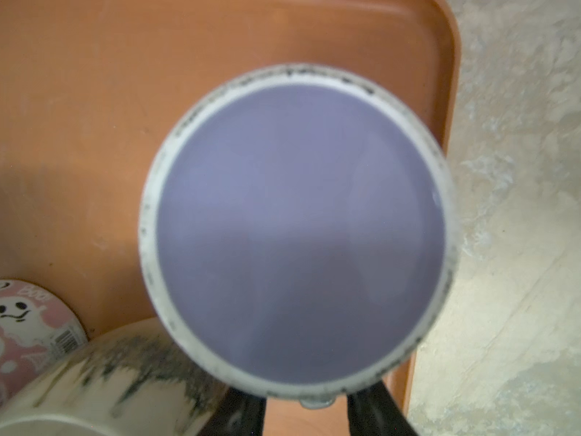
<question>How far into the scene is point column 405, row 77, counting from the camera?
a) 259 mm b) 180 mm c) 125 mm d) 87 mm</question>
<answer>c)</answer>
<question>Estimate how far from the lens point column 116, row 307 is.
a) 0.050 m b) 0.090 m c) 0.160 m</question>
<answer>c)</answer>
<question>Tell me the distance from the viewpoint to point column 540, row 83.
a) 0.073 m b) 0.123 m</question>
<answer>b)</answer>
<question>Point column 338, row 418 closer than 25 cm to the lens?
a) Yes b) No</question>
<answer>a)</answer>
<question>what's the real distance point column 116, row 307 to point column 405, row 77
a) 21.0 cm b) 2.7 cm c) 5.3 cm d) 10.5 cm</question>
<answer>a)</answer>
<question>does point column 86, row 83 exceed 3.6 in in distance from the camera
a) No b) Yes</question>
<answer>b)</answer>
